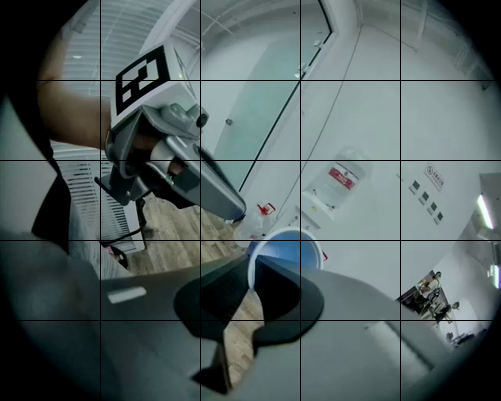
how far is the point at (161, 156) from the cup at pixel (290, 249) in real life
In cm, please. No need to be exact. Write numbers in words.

seventeen centimetres

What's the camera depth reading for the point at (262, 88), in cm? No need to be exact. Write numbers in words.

ninety-eight centimetres

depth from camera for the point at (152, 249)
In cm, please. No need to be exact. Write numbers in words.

seventy-five centimetres

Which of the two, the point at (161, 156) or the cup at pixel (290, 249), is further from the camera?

the cup at pixel (290, 249)

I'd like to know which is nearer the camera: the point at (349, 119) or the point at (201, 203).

the point at (201, 203)

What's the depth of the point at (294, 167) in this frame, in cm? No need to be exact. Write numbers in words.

one hundred eight centimetres

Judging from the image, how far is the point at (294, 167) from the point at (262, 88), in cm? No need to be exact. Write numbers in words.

ninety-three centimetres

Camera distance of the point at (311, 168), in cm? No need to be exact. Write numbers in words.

ninety-eight centimetres

